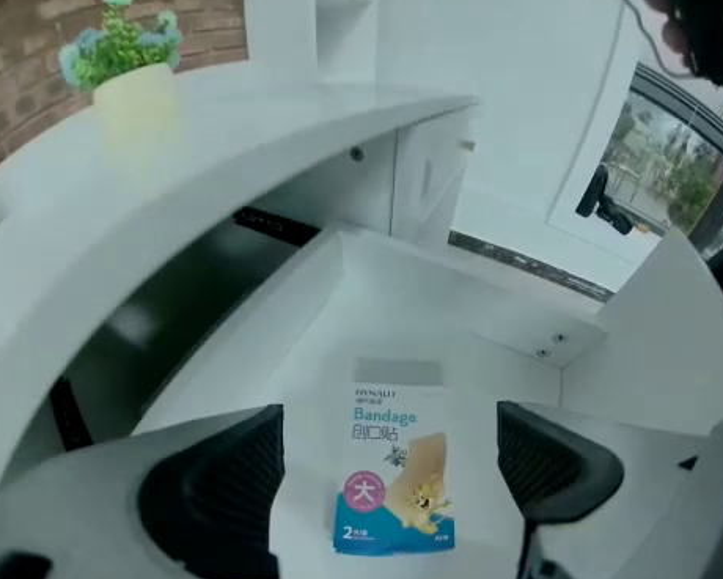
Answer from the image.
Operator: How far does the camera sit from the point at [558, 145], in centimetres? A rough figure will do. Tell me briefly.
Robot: The camera is separated from the point at [558, 145] by 64 centimetres.
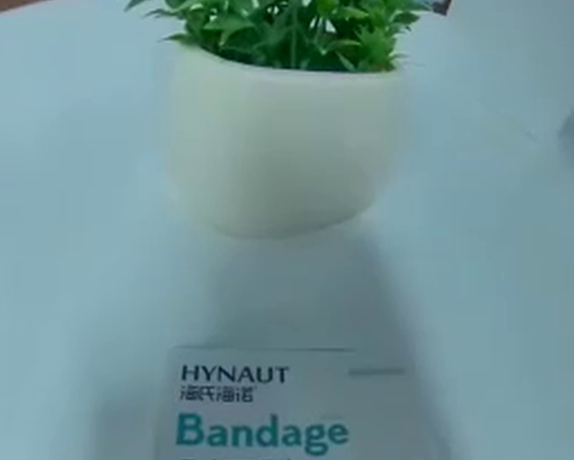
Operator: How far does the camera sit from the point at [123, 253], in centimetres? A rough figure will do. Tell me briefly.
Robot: The camera is separated from the point at [123, 253] by 15 centimetres.
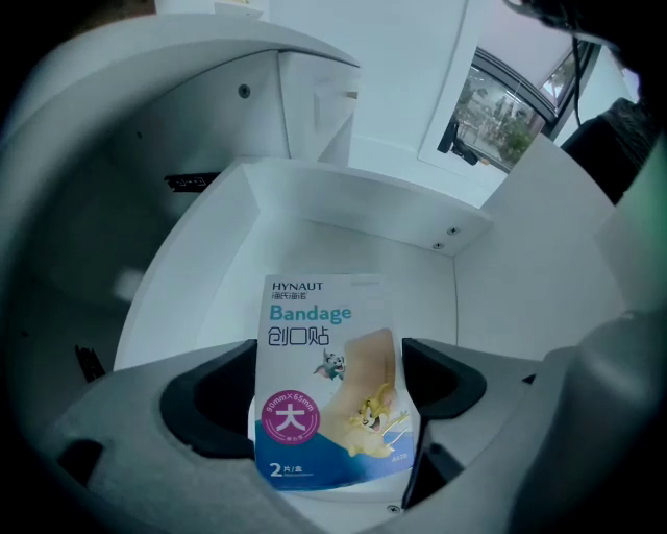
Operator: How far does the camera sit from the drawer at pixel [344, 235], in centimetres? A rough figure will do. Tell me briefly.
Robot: The camera is separated from the drawer at pixel [344, 235] by 20 centimetres.
